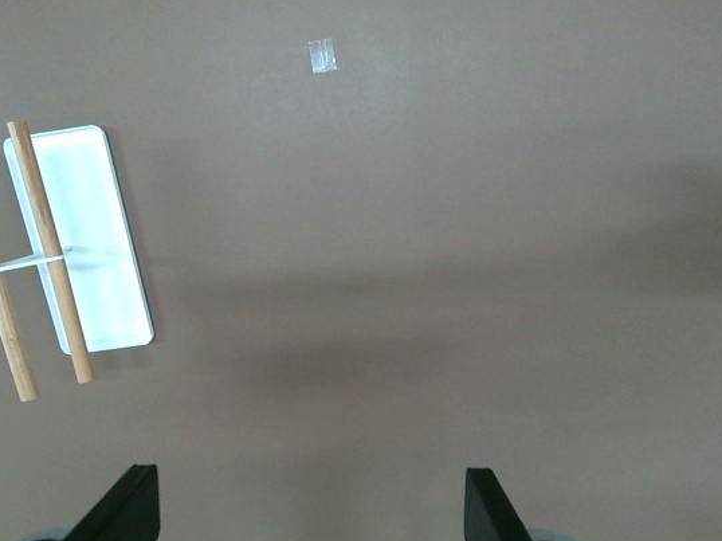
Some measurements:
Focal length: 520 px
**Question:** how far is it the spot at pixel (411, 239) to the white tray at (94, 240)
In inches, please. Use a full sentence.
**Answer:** The distance of the spot at pixel (411, 239) from the white tray at (94, 240) is about 13.4 inches.

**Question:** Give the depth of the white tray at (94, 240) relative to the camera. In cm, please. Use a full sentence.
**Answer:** The range from the camera to the white tray at (94, 240) is 54.9 centimetres.

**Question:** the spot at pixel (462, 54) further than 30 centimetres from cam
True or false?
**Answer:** true

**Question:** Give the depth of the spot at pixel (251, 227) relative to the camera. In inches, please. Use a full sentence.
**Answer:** The range from the camera to the spot at pixel (251, 227) is 21.8 inches.

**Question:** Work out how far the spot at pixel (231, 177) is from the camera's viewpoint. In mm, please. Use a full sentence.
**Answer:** From where the picture was taken, the spot at pixel (231, 177) is about 542 millimetres away.

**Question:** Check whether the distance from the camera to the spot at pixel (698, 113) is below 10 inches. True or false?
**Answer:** false

